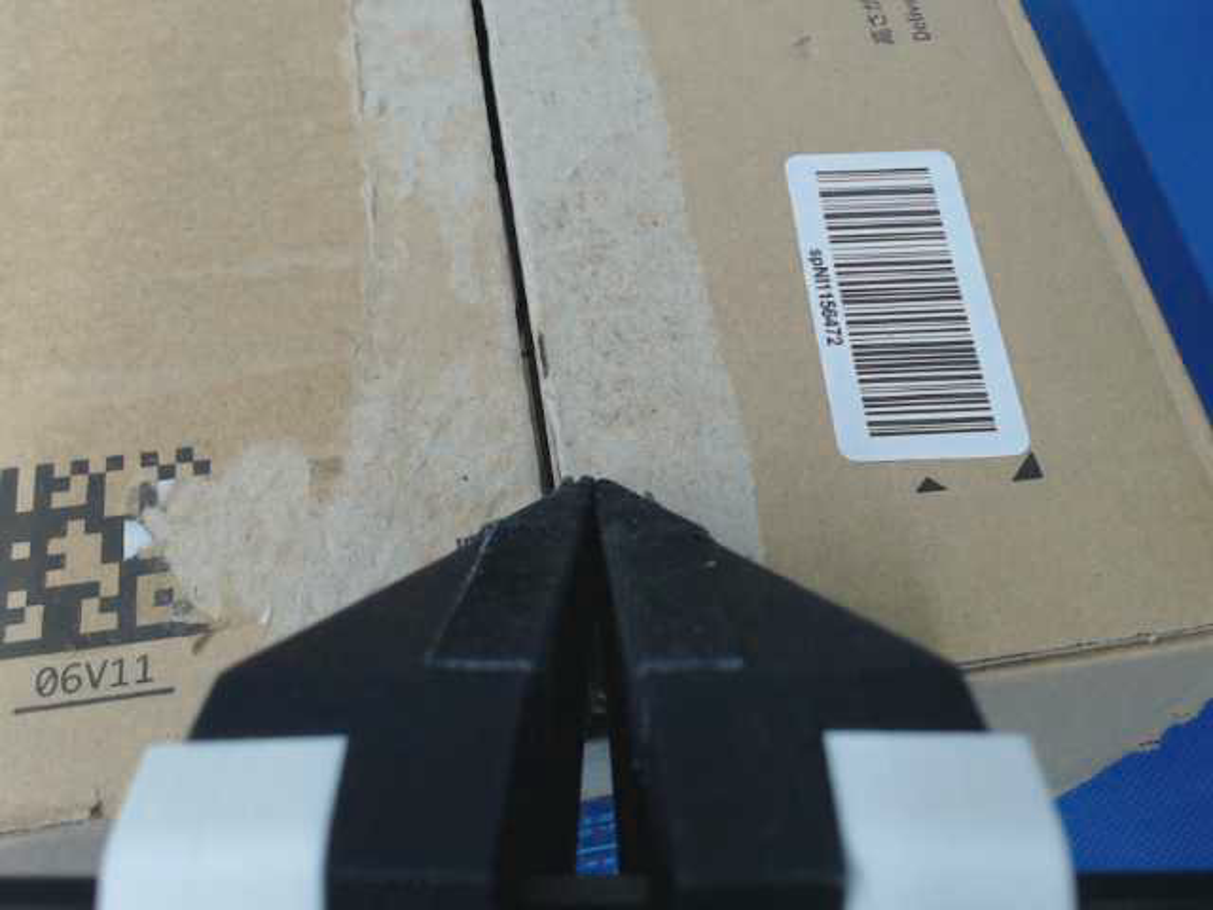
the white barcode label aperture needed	2.7 centimetres
